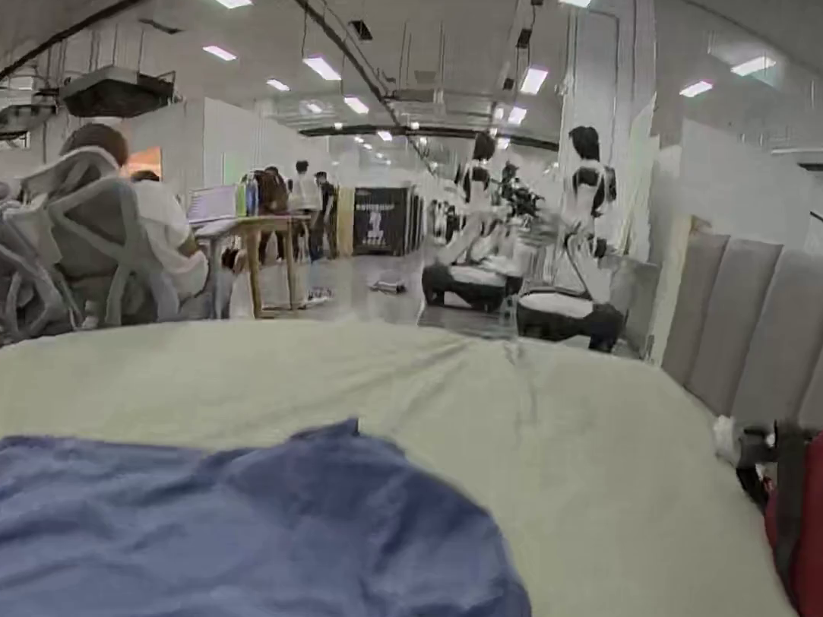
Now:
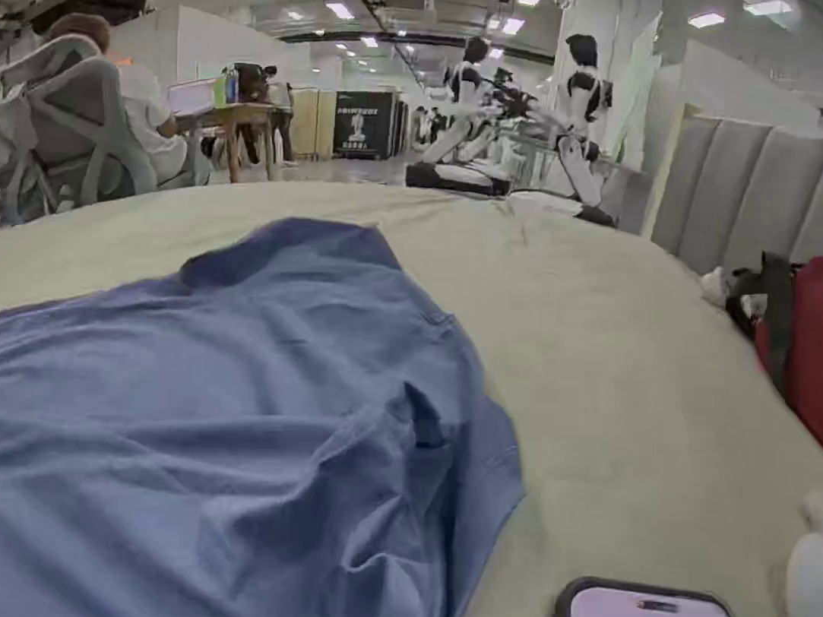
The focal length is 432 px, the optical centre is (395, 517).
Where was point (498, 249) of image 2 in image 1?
[510, 438]
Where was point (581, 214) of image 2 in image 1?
[591, 323]
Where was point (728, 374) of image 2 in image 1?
[729, 581]
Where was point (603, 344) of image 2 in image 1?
[604, 586]
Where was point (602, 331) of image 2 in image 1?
[605, 563]
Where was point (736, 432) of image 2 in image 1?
out of view
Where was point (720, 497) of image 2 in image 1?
out of view
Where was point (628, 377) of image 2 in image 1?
out of view
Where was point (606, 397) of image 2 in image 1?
out of view
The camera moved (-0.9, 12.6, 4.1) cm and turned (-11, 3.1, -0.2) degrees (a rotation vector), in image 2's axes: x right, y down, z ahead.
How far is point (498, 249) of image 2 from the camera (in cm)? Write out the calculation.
Same point in image 1: (510, 438)
Lens distortion: too large to triangulate
Depth ≈ 43.2 cm
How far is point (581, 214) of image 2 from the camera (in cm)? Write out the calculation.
Same point in image 1: (591, 323)
Lens distortion: too large to triangulate
Depth ≈ 178.9 cm
